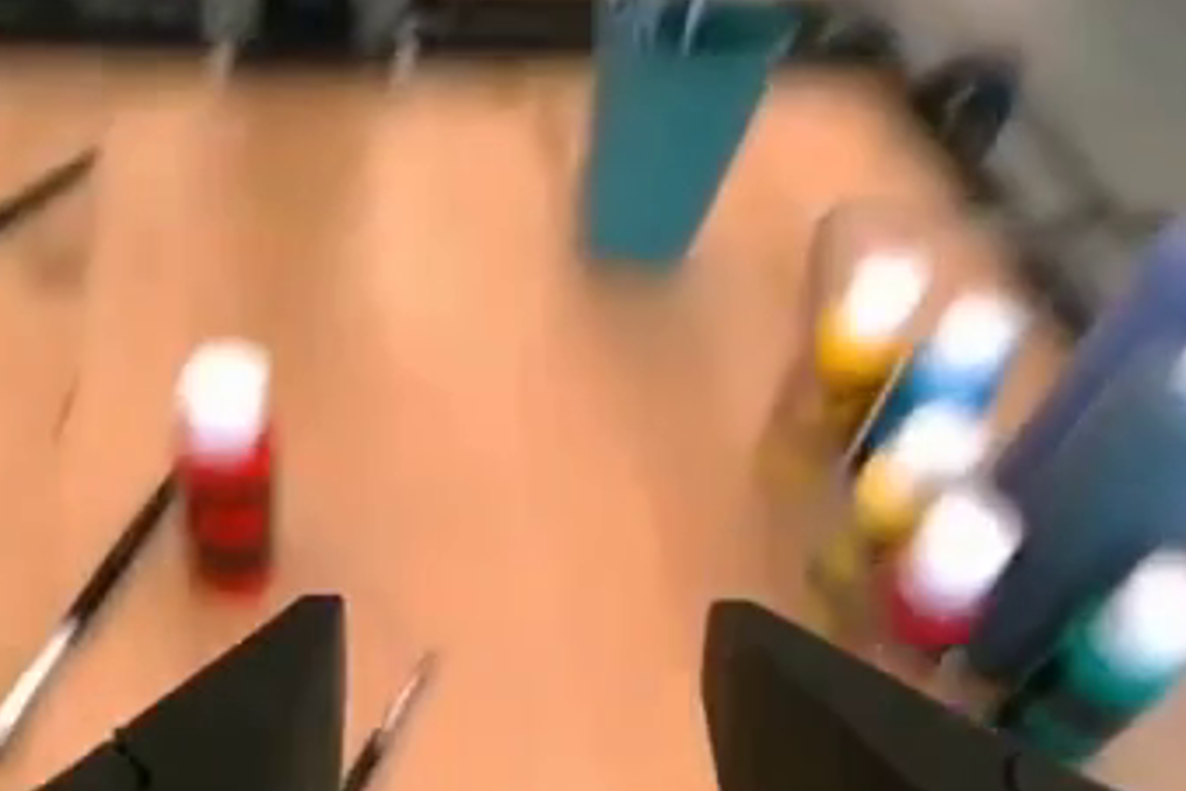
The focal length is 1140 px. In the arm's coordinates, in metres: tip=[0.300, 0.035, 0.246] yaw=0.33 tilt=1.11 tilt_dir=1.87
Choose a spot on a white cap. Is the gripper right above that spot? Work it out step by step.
White cap: pixel (222, 376)
Going straight down, the gripper lands: below the image
Gap right in the image ≈ -0.067 m
Gap up in the image ≈ 0.204 m
Image right, in the arm's axes = (cos(yaw), sin(yaw)) = (cos(0.33), sin(0.33)) = (0.946, 0.324)
Image up, in the arm's axes = (-sin(yaw), cos(yaw)) = (-0.324, 0.946)
Move = gap right * image right + gap up * image up = -0.067 * (0.946, 0.324) + 0.204 * (-0.324, 0.946) = (-0.129, 0.171) m
New position = tip + move = (0.300, 0.035) + (-0.129, 0.171) = (0.171, 0.206) m
Distance to move = sqrt((-0.129)^2 + 0.171^2) = 0.214 m
Lined up (within 0.02 m)? 0.214 >= 0.02, so no
